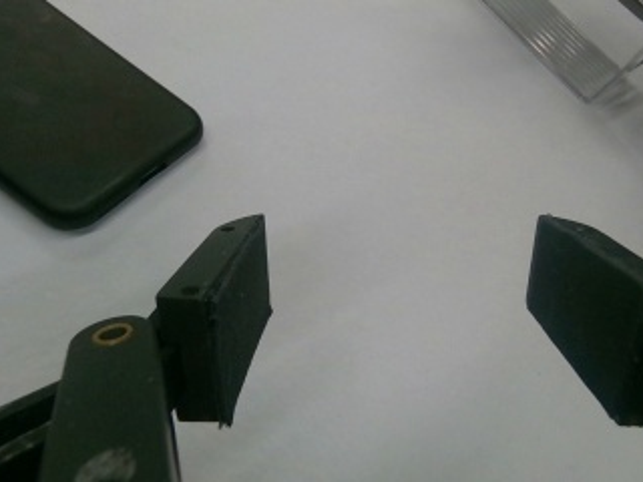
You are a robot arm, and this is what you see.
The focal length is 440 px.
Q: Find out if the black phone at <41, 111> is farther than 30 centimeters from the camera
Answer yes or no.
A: No
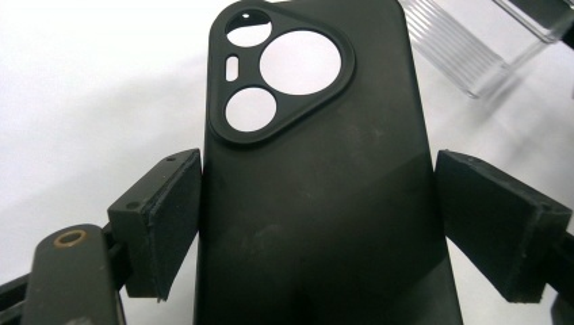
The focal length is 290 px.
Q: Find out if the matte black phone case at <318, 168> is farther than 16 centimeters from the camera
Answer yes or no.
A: No
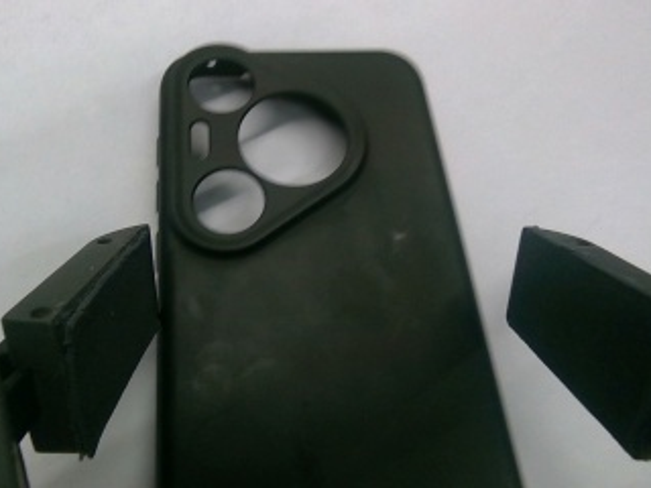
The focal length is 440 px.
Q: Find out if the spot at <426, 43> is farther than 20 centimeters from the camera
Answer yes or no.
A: No
